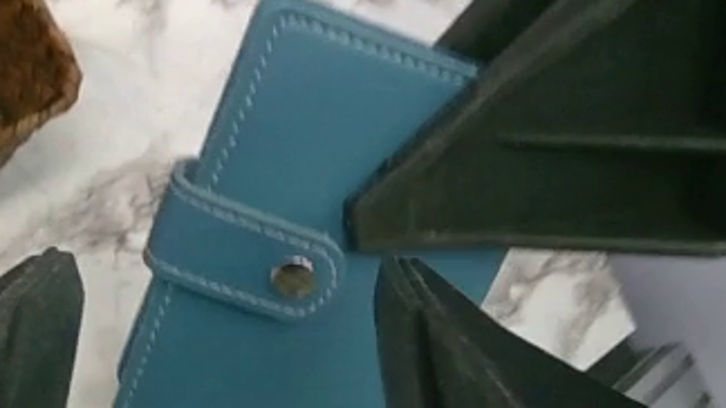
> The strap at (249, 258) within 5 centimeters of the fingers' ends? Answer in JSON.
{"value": true}
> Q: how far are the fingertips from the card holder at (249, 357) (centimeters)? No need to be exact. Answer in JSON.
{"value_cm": 5}
